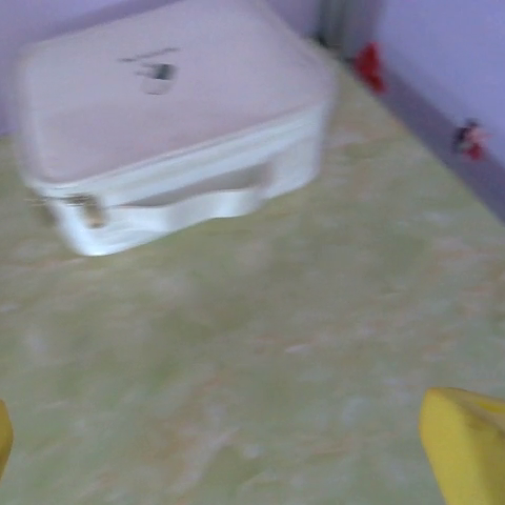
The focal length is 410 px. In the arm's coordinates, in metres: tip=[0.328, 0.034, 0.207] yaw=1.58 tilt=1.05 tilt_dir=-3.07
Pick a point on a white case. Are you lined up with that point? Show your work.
White case: pixel (170, 116)
Spot straight below the gripper: (250, 493)
Error right in the image ~ -0.039 m
Error up in the image ~ 0.251 m
Image right, in the arm's axes = (cos(yaw), sin(yaw)) = (cos(1.58), sin(1.58)) = (-0.009, 1.000)
Image up, in the arm's axes = (-sin(yaw), cos(yaw)) = (-1.000, -0.009)
Move = error right * image right + error up * image up = -0.039 * (-0.009, 1.000) + 0.251 * (-1.000, -0.009) = (-0.251, -0.041) m
New position = tip + move = (0.328, 0.034) + (-0.251, -0.041) = (0.077, -0.007) m
Length of the move = sqrt((-0.251)**2 + (-0.041)**2) = 0.254 m
Lined up (within 0.02 m)? 0.254 >= 0.02, so no
